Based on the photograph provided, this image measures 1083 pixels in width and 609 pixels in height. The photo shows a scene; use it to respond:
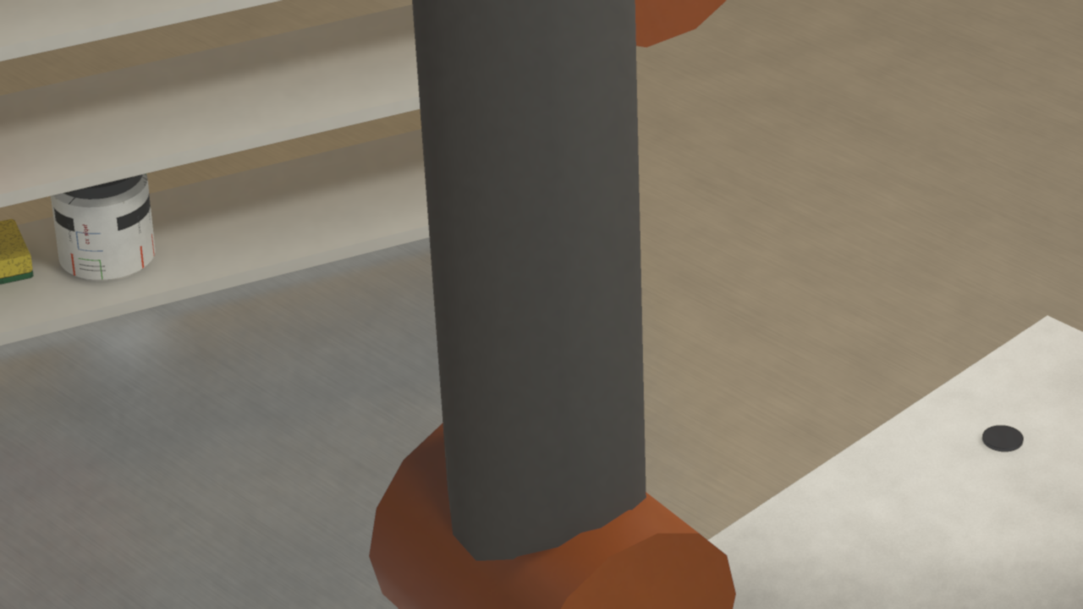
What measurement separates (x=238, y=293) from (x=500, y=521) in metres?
1.751

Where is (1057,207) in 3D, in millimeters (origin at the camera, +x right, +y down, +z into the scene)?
(495, -93, 2678)

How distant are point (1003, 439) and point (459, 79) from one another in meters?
0.545

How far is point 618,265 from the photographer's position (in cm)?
80.4

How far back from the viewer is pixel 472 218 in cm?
78.7

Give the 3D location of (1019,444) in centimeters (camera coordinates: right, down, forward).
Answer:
(21.2, 6.2, 123.9)

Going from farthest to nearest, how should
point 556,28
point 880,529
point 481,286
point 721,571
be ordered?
point 880,529
point 721,571
point 481,286
point 556,28

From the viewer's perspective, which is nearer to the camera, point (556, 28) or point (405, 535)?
point (556, 28)

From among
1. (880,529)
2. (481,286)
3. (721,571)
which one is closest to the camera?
(481,286)

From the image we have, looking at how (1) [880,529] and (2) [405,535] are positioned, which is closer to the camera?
(2) [405,535]

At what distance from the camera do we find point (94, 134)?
251.7 cm

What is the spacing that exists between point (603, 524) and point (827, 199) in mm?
1874

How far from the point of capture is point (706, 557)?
866 mm

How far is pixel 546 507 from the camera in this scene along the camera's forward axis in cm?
83.9

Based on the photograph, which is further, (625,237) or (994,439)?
(994,439)

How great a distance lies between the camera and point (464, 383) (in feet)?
2.701

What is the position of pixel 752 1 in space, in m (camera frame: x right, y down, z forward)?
(0.231, -0.331, 3.051)

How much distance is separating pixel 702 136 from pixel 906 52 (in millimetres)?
282

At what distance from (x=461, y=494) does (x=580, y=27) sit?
171mm

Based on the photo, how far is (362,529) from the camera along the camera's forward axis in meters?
2.273

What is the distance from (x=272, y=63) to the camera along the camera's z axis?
2625mm

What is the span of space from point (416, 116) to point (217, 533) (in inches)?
27.62

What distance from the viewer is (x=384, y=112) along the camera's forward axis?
8.395 feet
